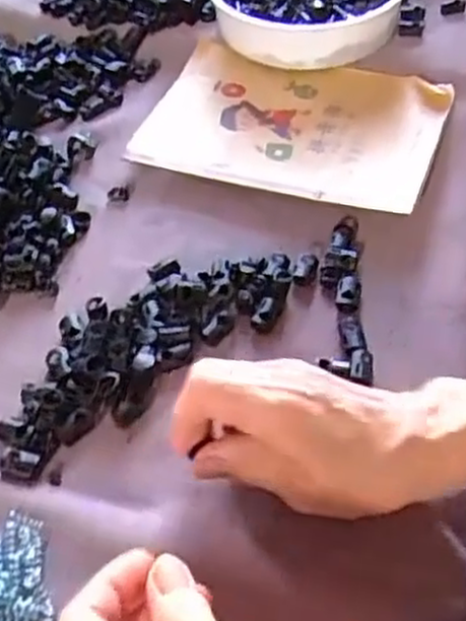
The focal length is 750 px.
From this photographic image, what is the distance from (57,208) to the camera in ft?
1.647

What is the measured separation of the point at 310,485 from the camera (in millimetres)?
338

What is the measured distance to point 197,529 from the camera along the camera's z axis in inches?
14.77

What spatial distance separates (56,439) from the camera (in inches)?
15.94

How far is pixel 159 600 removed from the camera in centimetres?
29.7

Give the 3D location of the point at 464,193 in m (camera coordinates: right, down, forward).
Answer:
(0.159, -0.080, 0.499)

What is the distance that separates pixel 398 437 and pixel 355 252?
158 millimetres

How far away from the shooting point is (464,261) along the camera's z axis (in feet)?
1.547

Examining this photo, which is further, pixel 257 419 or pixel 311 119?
pixel 311 119

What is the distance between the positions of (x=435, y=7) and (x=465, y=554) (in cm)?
43.8

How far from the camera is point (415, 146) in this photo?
0.509m

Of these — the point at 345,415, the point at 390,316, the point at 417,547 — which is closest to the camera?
the point at 345,415

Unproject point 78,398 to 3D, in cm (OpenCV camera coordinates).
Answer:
(-8.2, 4.5, 41.4)

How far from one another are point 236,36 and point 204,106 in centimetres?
6.2

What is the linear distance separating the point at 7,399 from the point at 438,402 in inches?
9.11

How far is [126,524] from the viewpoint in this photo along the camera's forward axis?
379mm

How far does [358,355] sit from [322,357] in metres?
0.020

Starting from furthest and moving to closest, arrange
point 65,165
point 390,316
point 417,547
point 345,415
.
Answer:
point 65,165 → point 390,316 → point 417,547 → point 345,415

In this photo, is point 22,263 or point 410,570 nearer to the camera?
point 410,570

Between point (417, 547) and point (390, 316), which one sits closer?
point (417, 547)

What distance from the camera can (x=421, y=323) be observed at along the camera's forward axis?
442mm

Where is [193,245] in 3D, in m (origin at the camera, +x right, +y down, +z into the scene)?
(-0.025, -0.043, 0.485)

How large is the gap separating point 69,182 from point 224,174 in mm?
112
